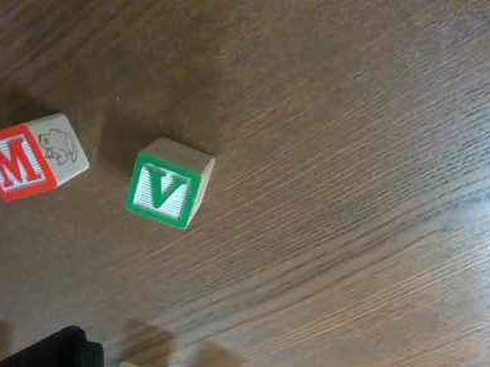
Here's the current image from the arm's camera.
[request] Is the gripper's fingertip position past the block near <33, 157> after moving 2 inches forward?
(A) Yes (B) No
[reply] (B) No
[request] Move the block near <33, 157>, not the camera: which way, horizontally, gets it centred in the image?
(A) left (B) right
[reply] (B) right
